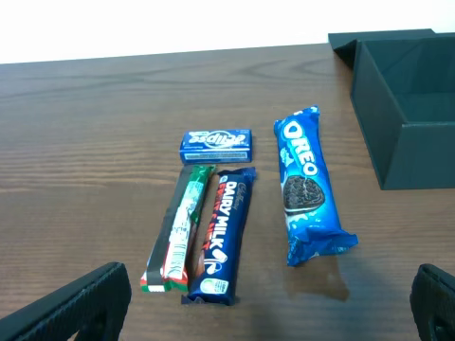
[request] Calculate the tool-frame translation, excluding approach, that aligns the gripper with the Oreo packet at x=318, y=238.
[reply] It's 0.039 m right and 0.074 m down.
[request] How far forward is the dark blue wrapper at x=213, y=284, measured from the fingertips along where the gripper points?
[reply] 0.094 m more.
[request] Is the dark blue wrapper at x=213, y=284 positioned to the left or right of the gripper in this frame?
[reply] Left!
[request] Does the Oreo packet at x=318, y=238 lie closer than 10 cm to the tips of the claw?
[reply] no
